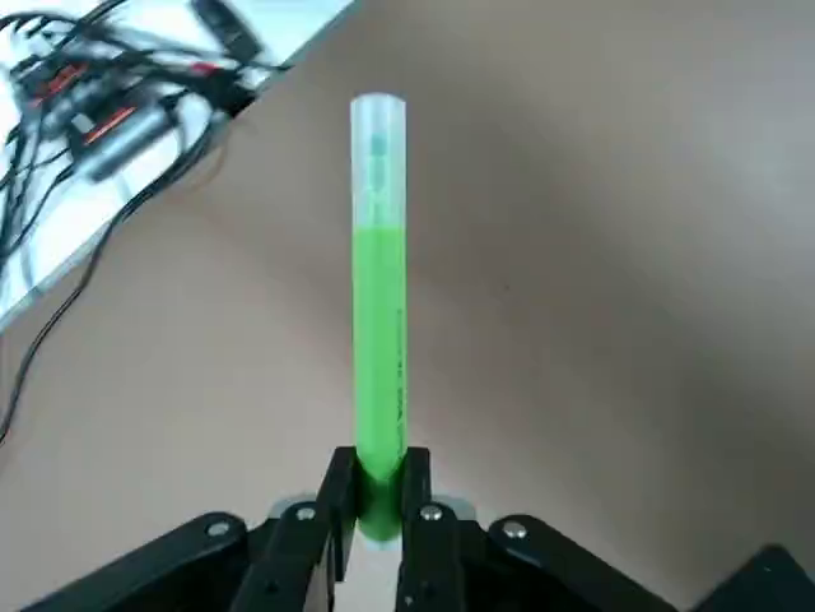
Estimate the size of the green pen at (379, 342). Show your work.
Physical size ≈ 12.9 cm
Opposite edges: (378, 93), (380, 541)
Apparent size = √((380 - 378)² + (541 - 93)²) = 448 px
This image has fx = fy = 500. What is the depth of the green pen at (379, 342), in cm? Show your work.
Distance = focal length · physical size / apparent size = 500 · 12.9 / 448 = 14.4 cm
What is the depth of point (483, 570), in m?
0.099
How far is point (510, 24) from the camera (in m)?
0.467
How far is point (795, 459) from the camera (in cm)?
42.0
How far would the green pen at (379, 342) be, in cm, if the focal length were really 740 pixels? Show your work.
Distance = focal length · physical size / apparent size = 740 · 12.9 / 448 = 21.3 cm
